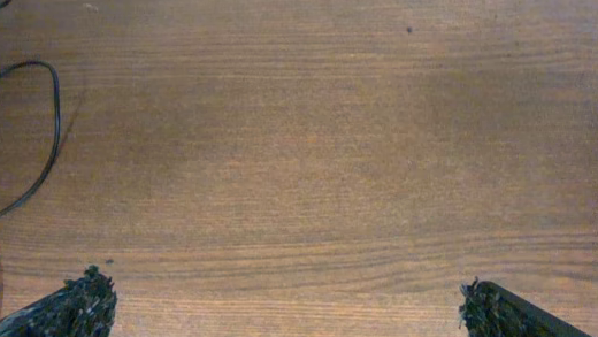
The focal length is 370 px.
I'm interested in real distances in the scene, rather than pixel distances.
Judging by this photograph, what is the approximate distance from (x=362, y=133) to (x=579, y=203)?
0.532 ft

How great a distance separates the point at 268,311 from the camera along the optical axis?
0.854 ft

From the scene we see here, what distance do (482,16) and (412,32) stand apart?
0.063 meters

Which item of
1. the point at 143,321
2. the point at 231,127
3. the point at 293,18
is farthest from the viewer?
the point at 293,18

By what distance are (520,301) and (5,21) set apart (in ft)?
1.549

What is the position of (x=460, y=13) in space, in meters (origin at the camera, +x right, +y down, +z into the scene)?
(0.141, -0.135, 0.323)

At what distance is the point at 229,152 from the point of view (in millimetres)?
300

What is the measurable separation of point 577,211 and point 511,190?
0.047 metres

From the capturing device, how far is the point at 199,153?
301mm

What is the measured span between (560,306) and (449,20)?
0.778ft

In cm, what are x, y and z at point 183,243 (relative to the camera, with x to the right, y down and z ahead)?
(-8.7, 5.6, 28.0)

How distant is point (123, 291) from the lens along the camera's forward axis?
0.272 meters

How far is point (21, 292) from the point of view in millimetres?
278

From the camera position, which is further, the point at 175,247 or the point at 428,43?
the point at 428,43

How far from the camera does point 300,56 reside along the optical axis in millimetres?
322

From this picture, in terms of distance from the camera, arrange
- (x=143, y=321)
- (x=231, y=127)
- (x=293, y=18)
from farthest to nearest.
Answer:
(x=293, y=18) → (x=231, y=127) → (x=143, y=321)

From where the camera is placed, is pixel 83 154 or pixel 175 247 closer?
pixel 175 247

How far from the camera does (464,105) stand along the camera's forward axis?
0.296 m

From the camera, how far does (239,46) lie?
0.331 metres

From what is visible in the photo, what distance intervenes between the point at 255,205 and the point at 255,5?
0.189m

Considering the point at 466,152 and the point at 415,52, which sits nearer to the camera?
the point at 466,152

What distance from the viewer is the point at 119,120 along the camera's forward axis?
317 millimetres

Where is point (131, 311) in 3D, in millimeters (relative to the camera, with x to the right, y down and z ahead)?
(-120, 103, 267)
